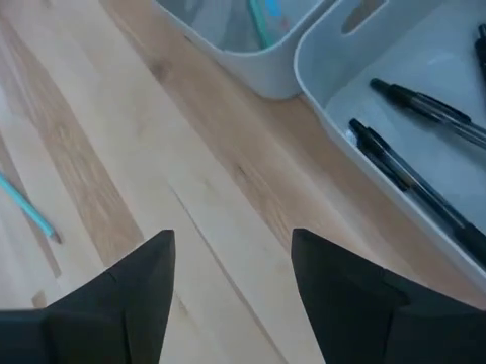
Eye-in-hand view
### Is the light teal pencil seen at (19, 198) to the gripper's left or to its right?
Left

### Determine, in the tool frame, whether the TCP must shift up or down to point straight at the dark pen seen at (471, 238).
Down

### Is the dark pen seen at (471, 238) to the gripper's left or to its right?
Right

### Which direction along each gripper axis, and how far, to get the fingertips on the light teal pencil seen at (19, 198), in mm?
194 millimetres left; 74 millimetres down; 208 millimetres forward

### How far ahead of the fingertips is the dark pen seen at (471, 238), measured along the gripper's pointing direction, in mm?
62 millimetres

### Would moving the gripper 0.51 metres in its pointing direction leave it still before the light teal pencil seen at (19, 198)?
No

